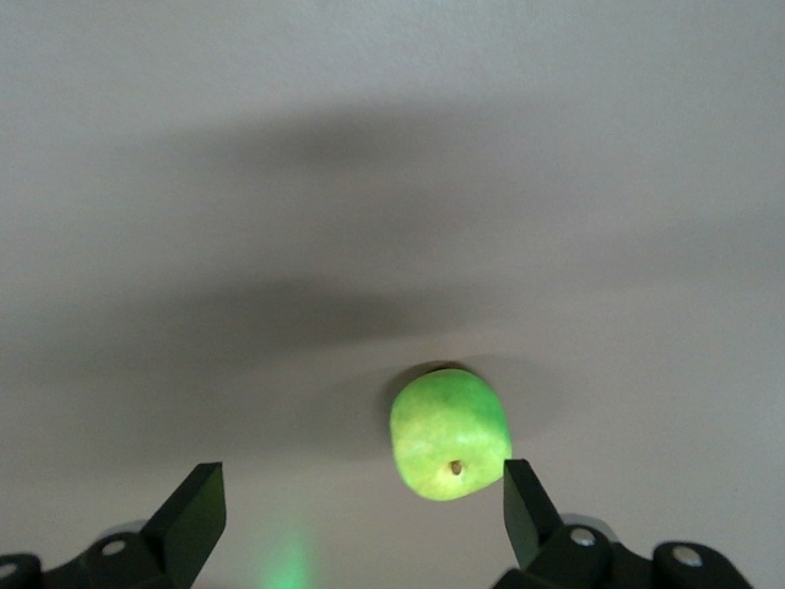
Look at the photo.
- Approach-axis distance from fingertips to the green apple, please. [m] Number only.
= 0.116
- How far is the green apple displaced sideways from the gripper fingers (m)? Number only. Count left as positive.
= -0.043
